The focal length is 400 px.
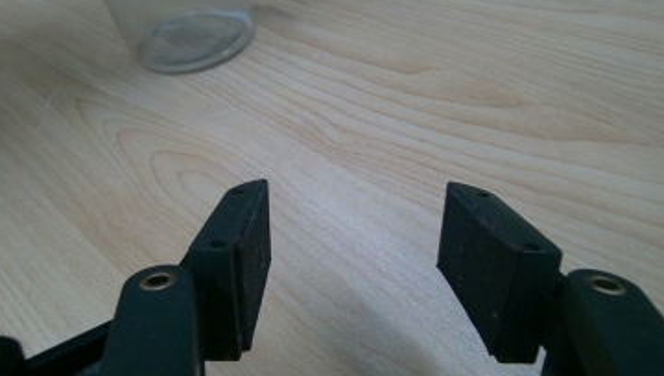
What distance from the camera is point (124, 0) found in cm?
19.5

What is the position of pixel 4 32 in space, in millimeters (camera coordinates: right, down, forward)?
(-235, -112, 284)

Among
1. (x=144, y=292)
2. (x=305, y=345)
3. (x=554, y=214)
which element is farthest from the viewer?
(x=554, y=214)

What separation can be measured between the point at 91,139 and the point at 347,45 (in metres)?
0.147

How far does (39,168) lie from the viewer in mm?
188

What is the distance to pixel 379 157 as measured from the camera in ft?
0.576

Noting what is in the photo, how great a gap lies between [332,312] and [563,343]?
0.076 m

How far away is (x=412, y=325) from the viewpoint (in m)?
0.127

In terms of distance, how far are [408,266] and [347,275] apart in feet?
0.071

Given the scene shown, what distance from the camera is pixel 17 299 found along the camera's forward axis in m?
0.143

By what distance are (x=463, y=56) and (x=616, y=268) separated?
131 millimetres

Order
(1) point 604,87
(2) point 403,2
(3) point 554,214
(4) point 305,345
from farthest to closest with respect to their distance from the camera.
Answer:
(2) point 403,2
(1) point 604,87
(3) point 554,214
(4) point 305,345

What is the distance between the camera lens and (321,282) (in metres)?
0.139

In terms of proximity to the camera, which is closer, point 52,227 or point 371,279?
point 371,279

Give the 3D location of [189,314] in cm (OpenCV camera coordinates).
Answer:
(-2.2, 1.9, 6.0)

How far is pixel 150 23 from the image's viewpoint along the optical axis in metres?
0.206

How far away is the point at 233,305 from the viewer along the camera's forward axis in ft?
0.240

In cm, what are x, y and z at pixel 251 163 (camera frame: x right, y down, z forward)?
(-3.6, -1.1, 17.9)

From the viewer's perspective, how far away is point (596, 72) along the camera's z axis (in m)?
0.200

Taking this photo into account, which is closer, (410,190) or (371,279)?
(371,279)

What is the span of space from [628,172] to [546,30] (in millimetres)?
106

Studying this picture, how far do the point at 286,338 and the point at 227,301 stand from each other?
6.2 cm

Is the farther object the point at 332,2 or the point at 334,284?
the point at 332,2
